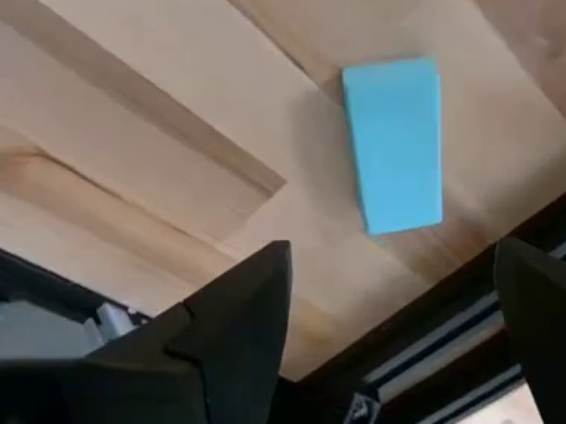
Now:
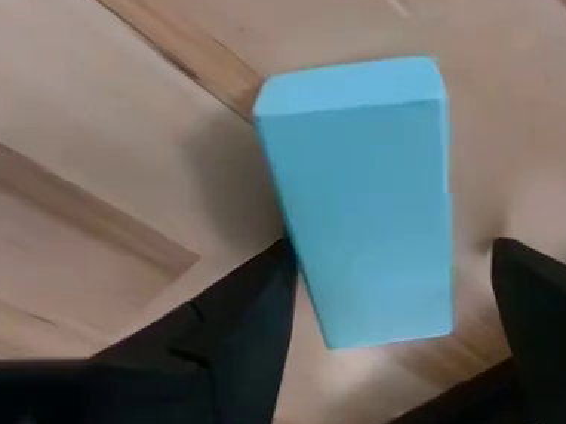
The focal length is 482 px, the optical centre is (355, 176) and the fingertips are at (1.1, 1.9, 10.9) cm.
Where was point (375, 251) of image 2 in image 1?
[399, 165]
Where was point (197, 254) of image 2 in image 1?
[286, 179]
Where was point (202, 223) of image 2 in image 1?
[292, 157]
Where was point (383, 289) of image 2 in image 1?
[401, 190]
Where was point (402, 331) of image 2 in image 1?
[412, 220]
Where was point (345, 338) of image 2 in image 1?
[378, 225]
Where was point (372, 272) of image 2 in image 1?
[396, 178]
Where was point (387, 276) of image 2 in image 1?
[405, 181]
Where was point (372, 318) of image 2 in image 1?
[395, 211]
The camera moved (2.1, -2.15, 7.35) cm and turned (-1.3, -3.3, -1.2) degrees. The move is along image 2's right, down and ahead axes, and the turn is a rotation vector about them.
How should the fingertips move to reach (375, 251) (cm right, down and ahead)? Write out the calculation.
In image 1: (399, 165)
Lens distortion: small
With the camera's turn undone = (399, 165) rotated by (1.3, 3.3, 1.2) degrees = (428, 155)
Disparity in y = 155 - 251 = -96 px
Pixels from centre = 155 - 176 = -21 px
Depth = (focal length * move down - pixels from centre * move ahead) / disparity = (482 * (-2.15) - (-21) * 7.35) / (-96) = (-1036.3 - (-154.35)) / (-96) = -881.95 / (-96) = 9.2 cm
Right of the camera = (x - centre x) * depth / focal length = (375 - 355) * 9.2 / 482 = 0.4 cm
Down from the camera = (y - centre y) * depth / focal length = (251 - 176) * 9.2 / 482 = 1.4 cm
Offset = (right, down, depth) - fingertips = (0.4, 1.4, 9.2) - (1.1, 1.9, 10.9) = (-0.7, -0.5, -1.7) cm
Between the fingers? yes
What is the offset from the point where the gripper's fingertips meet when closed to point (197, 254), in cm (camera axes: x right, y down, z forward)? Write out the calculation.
In image 1: (286, 179)
Lens distortion: small
With the camera's turn undone = (286, 179) rotated by (1.3, 3.3, 1.2) degrees = (314, 167)
Disparity in x = 314 - 197 = 117 px
Pixels from centre = 314 - 355 = -41 px
Depth = (focal length * move right - pixels from centre * move ahead) / disparity = (482 * 2.1 - (-41) * 7.35) / 117 = (1012.2 - (-301.35)) / 117 = 1313.55 / 117 = 11.2 cm
Right of the camera = (x - centre x) * depth / focal length = (197 - 355) * 11.2 / 482 = -3.7 cm
Down from the camera = (y - centre y) * depth / focal length = (254 - 176) * 11.2 / 482 = 1.8 cm
Offset = (right, down, depth) - fingertips = (-3.7, 1.8, 11.2) - (1.1, 1.9, 10.9) = (-4.8, -0.1, 0.3) cm
Between the fingers? maybe
